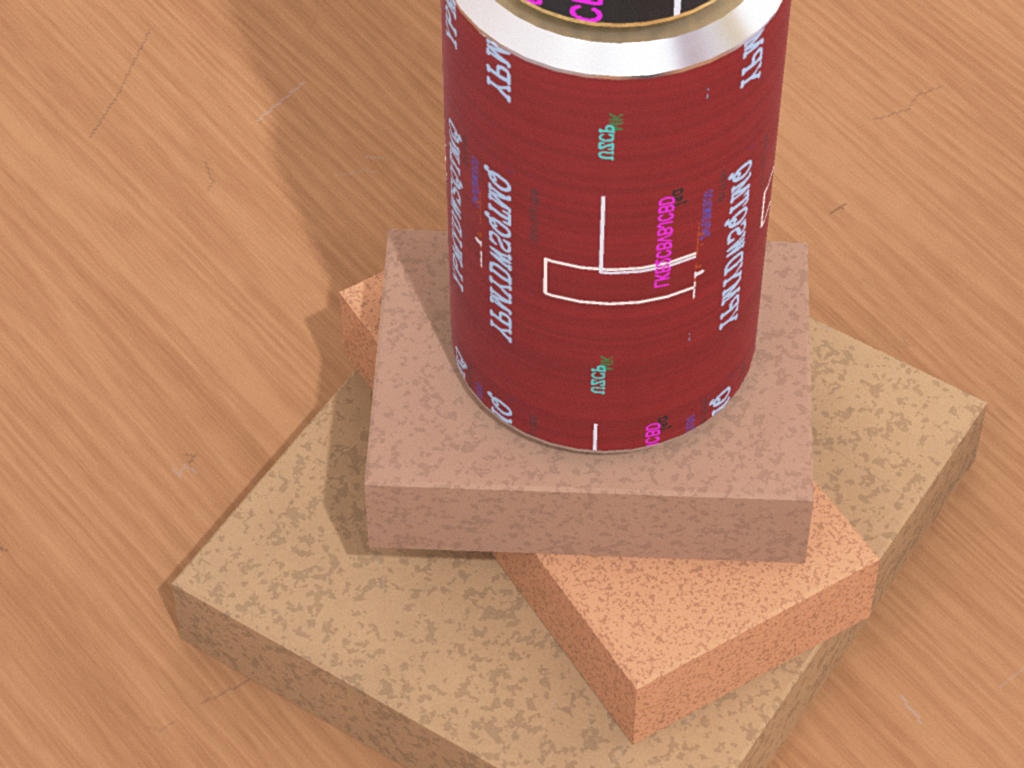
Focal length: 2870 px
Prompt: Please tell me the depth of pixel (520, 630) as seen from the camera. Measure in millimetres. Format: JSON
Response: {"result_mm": 638}

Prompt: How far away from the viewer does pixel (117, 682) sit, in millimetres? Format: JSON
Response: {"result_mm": 658}

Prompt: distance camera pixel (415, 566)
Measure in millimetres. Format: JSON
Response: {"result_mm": 648}

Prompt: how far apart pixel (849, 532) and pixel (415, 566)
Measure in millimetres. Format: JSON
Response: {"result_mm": 99}

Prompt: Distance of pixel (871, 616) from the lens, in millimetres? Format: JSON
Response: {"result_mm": 669}

